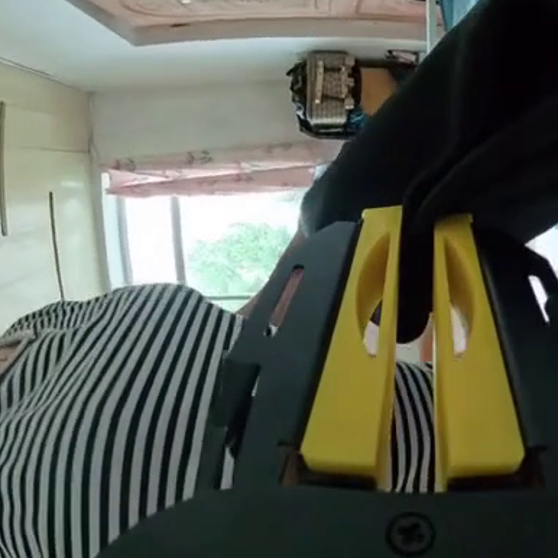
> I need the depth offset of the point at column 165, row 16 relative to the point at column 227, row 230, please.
Approx. -2.09 m
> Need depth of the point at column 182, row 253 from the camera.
Approx. 4.70 m
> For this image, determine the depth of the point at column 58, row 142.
Approx. 3.67 m
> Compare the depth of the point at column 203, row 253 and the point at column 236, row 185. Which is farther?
The point at column 203, row 253
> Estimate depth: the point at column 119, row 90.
Approx. 3.98 m
